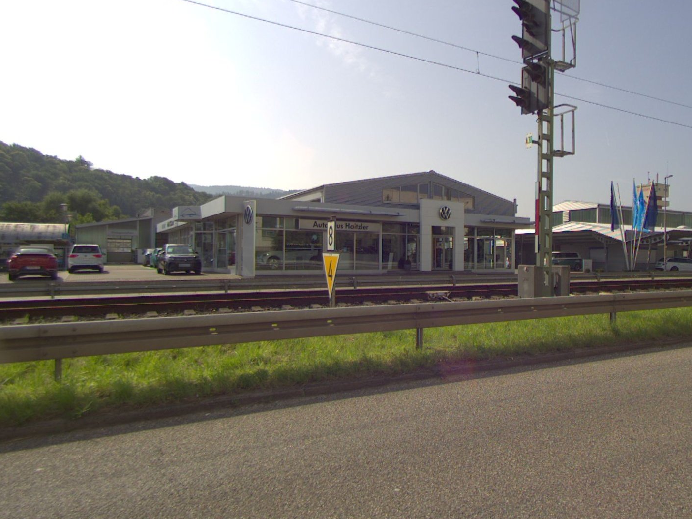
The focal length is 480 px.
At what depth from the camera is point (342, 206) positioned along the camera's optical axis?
27.5 meters

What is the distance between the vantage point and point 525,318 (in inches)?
318

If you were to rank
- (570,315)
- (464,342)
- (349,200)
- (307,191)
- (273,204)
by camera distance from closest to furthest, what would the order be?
(464,342)
(570,315)
(273,204)
(349,200)
(307,191)

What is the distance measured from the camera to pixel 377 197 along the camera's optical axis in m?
30.8

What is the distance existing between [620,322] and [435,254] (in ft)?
88.1

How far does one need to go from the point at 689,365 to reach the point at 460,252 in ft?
86.9

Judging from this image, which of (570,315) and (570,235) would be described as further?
(570,235)

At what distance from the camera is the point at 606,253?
45682 mm

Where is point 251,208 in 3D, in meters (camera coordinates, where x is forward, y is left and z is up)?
(24.44, 4.61, 2.44)

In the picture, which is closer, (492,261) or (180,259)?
(180,259)

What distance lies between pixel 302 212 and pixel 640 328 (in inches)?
862

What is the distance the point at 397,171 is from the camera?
3159 cm

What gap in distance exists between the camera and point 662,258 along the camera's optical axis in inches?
1530

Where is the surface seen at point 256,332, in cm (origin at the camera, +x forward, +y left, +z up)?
(535, 95, -75)

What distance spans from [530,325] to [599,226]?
4511cm

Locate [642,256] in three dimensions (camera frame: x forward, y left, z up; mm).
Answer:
(45417, -29271, 279)

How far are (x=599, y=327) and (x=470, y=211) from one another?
26.4m

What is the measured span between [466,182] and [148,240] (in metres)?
39.3

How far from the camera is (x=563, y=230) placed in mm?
46456

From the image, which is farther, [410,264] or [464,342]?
[410,264]

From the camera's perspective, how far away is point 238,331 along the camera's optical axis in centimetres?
529

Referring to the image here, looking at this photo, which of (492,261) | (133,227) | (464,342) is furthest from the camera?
(133,227)

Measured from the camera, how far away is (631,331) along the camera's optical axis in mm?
7441
